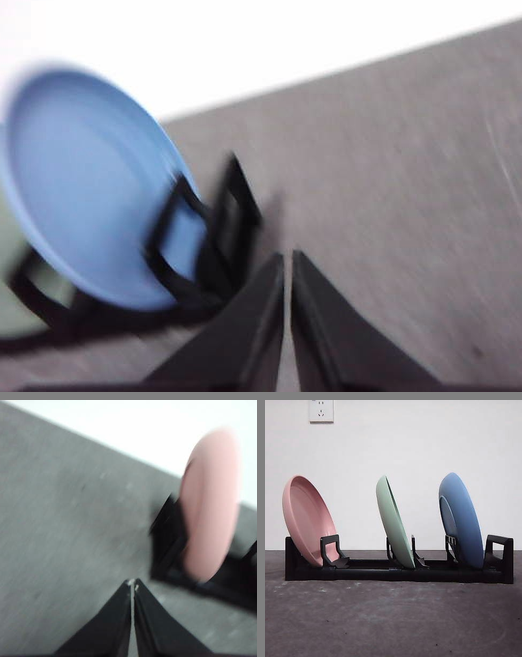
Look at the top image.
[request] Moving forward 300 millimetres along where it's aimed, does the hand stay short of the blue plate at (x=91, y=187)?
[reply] no
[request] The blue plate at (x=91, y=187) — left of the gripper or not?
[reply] yes
